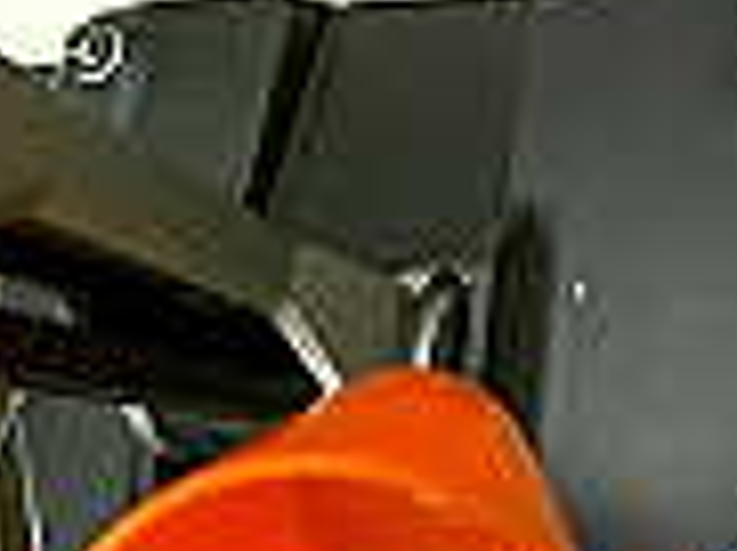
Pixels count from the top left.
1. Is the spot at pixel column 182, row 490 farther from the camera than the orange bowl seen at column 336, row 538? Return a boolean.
False
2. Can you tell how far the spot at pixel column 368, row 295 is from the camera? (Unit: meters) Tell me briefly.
I'd say 0.333 m.
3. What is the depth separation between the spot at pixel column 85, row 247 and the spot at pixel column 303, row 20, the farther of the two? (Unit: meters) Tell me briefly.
0.376 m behind.
